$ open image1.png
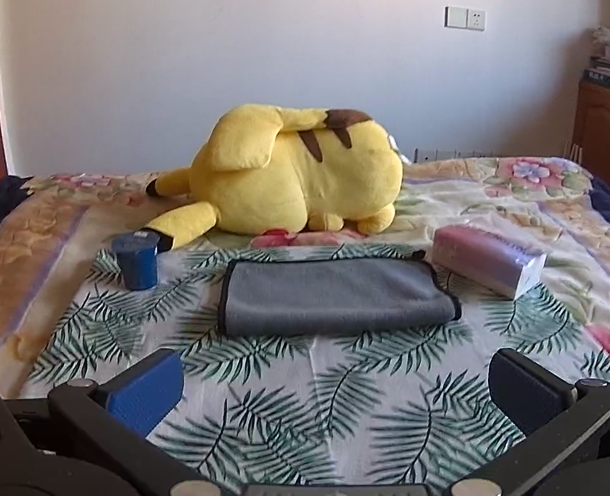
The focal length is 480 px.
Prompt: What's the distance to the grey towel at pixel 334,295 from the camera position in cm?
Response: ~59.4cm

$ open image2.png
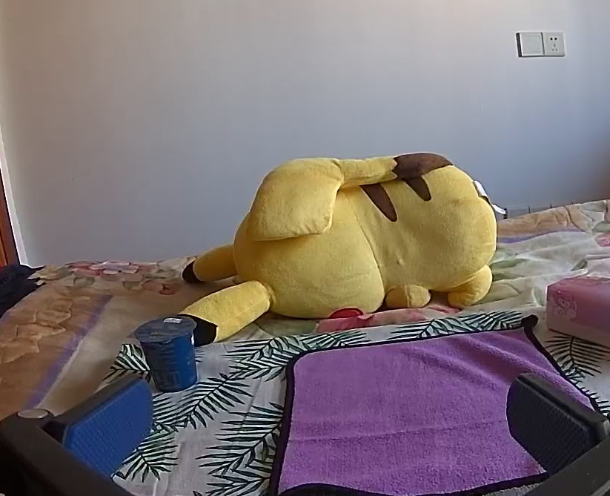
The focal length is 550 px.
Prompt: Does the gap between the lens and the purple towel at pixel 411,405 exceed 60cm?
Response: no

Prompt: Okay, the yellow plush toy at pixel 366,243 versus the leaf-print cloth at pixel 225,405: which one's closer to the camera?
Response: the leaf-print cloth

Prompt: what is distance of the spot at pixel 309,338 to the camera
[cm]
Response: ~65.3cm

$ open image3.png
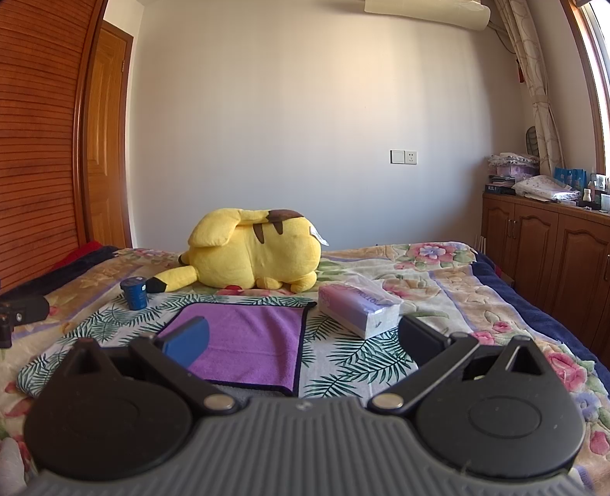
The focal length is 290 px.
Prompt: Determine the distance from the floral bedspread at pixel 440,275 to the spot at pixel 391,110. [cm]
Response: ~118.1cm

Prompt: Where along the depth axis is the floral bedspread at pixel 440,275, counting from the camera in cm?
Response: ~79.7cm

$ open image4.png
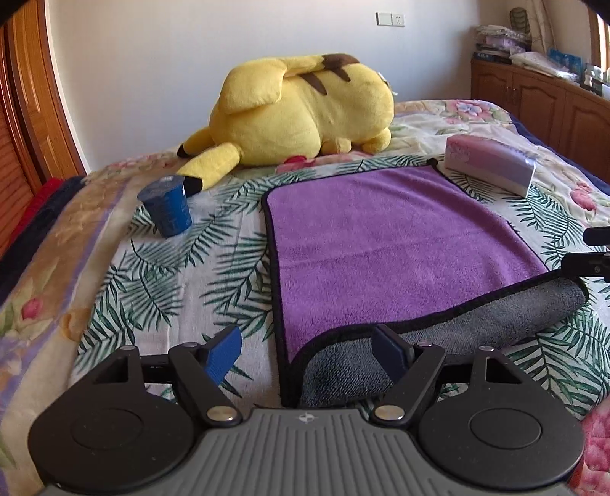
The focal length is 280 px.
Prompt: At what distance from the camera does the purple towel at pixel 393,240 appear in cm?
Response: ~27.5cm

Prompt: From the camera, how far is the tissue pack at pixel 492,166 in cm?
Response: ~34.6cm

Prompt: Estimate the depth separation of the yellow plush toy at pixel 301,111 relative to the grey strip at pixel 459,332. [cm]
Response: ~28.9cm

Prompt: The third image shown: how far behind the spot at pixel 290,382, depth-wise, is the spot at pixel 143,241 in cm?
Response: ~150.2cm

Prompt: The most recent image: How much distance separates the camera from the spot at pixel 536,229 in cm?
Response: ~27.4cm

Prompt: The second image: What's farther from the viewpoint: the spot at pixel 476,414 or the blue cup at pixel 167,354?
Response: the blue cup at pixel 167,354

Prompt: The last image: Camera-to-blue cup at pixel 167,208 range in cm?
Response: ~31.0cm

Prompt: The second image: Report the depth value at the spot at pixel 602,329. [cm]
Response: ~52.5cm

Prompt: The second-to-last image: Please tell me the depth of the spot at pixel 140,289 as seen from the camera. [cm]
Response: ~56.7cm

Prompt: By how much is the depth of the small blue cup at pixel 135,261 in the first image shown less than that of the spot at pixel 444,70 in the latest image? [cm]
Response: 67.4cm

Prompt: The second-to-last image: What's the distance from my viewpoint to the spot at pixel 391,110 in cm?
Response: ~153.8cm

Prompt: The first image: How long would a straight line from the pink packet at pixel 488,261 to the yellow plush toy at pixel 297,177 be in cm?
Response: ~34.9cm

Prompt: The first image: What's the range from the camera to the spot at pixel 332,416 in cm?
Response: ~42.2cm

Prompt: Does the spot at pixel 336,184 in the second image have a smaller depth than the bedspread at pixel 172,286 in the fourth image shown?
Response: no

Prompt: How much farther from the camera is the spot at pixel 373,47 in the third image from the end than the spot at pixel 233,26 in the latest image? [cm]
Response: 63.2cm

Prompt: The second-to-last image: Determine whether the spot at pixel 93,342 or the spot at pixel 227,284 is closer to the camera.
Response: the spot at pixel 93,342

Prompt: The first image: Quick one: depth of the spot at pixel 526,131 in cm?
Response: ~180.7cm

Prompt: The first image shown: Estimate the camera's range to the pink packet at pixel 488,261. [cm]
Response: ~61.6cm

